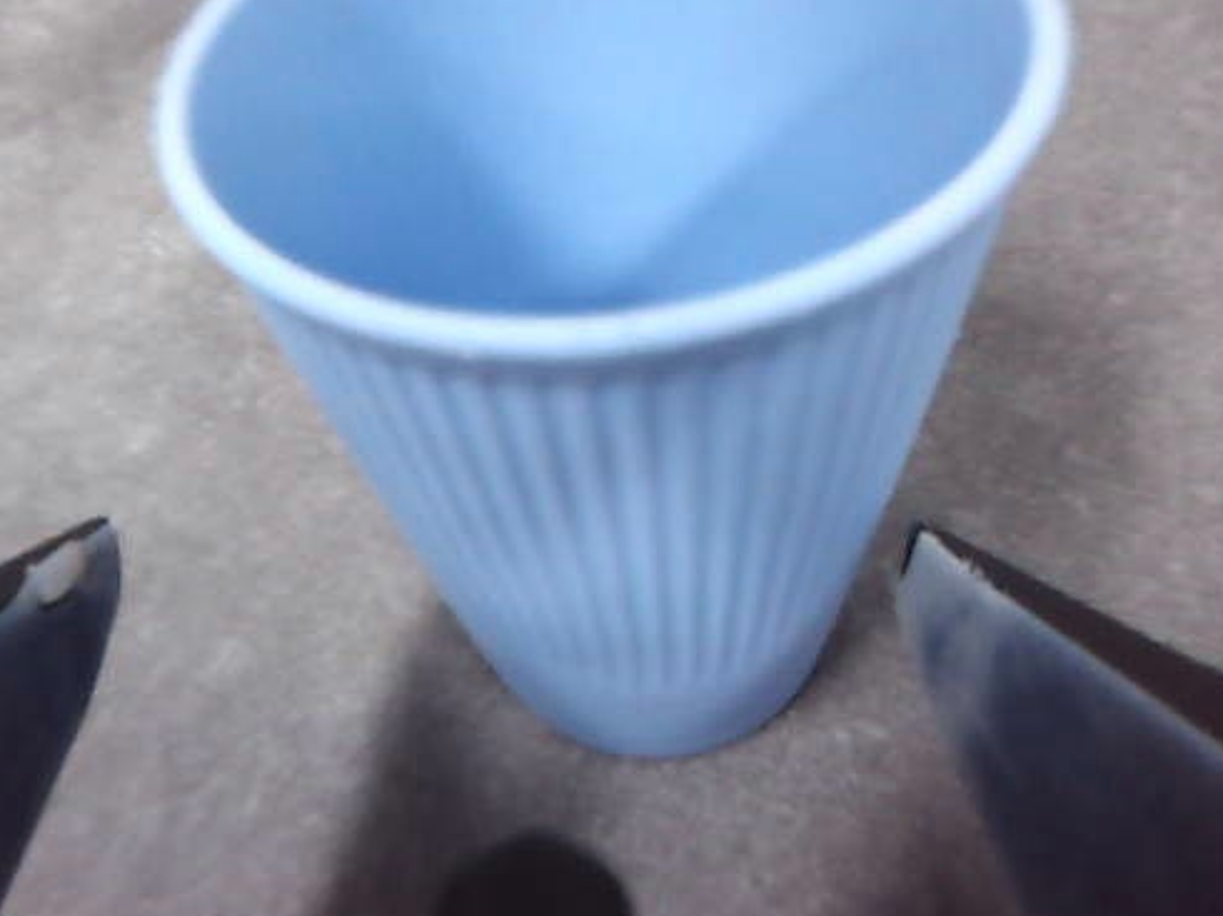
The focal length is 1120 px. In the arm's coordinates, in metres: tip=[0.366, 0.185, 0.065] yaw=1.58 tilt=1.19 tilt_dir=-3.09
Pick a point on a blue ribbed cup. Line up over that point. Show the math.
Blue ribbed cup: pixel (605, 146)
Where the gripper would land: (534, 673)
Error right in the picture ~ 0.014 m
Error up in the picture ~ 0.051 m
Picture right, in the arm's axes = (cos(yaw), sin(yaw)) = (cos(1.58), sin(1.58)) = (-0.009, 1.000)
Picture up, in the arm's axes = (-sin(yaw), cos(yaw)) = (-1.000, -0.009)
Move = error right * picture right + error up * picture up = 0.014 * (-0.009, 1.000) + 0.051 * (-1.000, -0.009) = (-0.051, 0.014) m
Goal = tip + move = (0.366, 0.185) + (-0.051, 0.014) = (0.315, 0.199) m
Distance to move = sqrt((-0.051)**2 + 0.014**2) = 0.053 m
Lined up before moving (within 0.02 m)? 0.053 >= 0.02, so no
